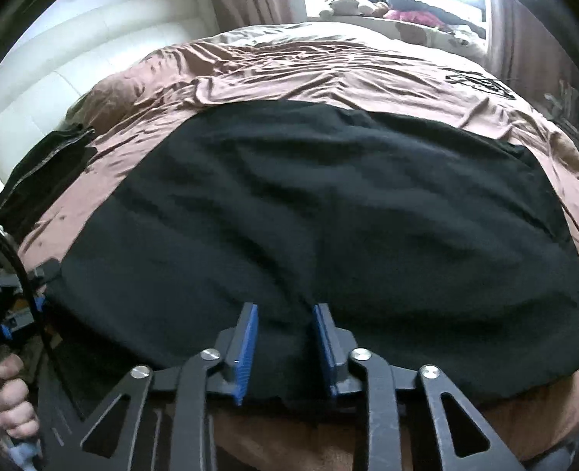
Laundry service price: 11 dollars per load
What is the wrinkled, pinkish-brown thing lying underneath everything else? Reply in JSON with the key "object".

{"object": "bed cover"}

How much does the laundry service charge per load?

11 dollars

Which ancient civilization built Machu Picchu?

Machu Picchu was built by the Inca civilization in the 15th century.

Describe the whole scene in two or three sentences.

A large piece of dark cloth is spread over a bed with a wrinkled, pinkish-brown cover. Black gripper fingers with blue tips reach in from the bottom, and part of another mechanical device shows at the left edge. More fabric items are piled in the background.

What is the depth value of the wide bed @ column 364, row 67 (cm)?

42.2 centimeters

